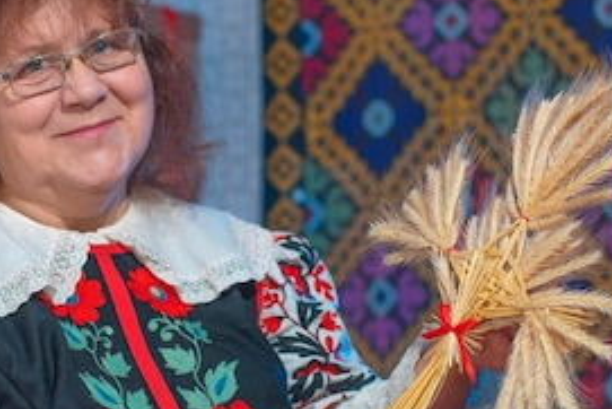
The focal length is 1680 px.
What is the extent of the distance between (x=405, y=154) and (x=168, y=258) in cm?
216

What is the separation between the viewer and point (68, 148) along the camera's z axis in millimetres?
1948

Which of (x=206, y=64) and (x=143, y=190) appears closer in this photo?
(x=143, y=190)

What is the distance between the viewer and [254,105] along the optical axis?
167 inches

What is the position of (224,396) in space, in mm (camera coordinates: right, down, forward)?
(-94, 223, 1942)

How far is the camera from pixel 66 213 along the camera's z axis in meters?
2.03

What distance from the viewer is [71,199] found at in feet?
6.58

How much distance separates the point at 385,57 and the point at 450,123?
0.77 feet

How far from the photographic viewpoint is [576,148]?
1.89 m

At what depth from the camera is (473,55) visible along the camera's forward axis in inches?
163

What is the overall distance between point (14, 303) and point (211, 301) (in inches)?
10.4

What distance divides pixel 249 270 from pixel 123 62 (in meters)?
0.32

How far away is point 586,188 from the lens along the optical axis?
1.91 metres

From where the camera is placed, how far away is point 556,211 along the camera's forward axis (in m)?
1.89

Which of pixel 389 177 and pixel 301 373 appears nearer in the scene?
pixel 301 373

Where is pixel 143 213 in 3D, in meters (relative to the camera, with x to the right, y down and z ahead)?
(-0.21, 0.01, 2.12)

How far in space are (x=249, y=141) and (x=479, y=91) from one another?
0.59 meters

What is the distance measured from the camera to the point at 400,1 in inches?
165

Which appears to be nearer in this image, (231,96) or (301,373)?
(301,373)

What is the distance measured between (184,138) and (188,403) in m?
0.49

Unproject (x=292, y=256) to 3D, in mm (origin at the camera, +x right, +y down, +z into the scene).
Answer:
(-18, 68, 2202)
